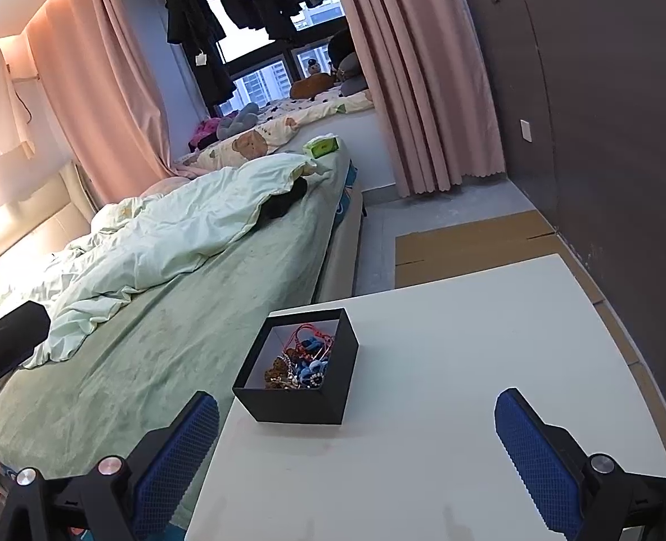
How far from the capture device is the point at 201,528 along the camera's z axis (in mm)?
252

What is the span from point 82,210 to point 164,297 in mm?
2014

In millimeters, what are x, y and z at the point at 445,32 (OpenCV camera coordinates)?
(506, -1152, 1305)

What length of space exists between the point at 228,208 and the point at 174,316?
15.56 inches

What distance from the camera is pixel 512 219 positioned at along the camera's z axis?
136.0 cm

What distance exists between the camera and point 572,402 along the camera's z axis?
23.8 centimetres

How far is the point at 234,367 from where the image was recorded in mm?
468

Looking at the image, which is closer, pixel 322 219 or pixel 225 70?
pixel 322 219

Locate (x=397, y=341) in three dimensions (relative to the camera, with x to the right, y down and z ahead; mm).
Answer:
(76, 83, 397)

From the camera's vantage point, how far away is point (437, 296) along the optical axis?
1.434 ft

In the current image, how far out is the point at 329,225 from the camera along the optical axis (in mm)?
1039

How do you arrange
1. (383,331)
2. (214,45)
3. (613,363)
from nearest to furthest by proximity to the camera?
(613,363)
(383,331)
(214,45)

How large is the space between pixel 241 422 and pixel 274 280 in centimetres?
32.9

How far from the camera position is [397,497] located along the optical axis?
236 mm

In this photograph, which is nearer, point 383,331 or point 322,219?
point 383,331

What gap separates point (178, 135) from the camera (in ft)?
7.479

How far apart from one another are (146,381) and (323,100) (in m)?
2.001

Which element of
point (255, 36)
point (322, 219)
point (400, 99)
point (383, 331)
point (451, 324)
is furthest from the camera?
point (255, 36)

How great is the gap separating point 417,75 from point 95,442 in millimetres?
1745

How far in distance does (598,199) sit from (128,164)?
2477mm

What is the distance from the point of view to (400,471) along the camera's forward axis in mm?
257

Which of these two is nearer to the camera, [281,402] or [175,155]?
[281,402]

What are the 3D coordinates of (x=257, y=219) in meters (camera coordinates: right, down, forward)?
(-0.210, -0.144, 0.950)
